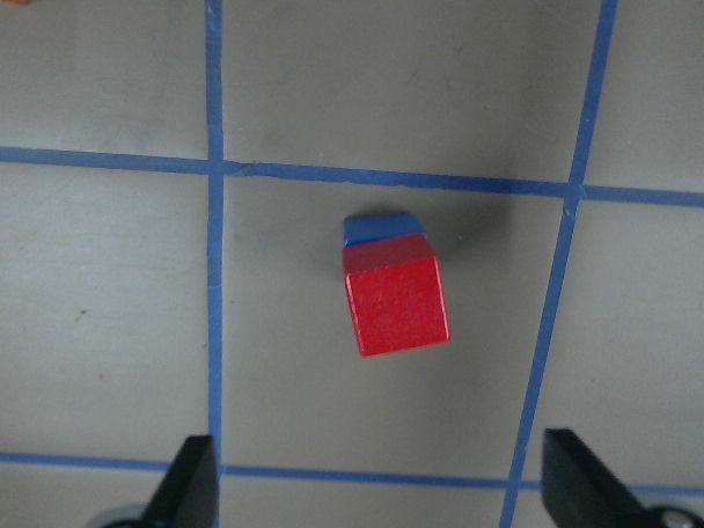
1. Is the separation between the blue block at (371, 227) and the tool tip below 0.09 m?
no
2. What is the Euclidean distance from the gripper fingertips to the red block at (391, 273)? A rough figure will do.
about 0.13 m
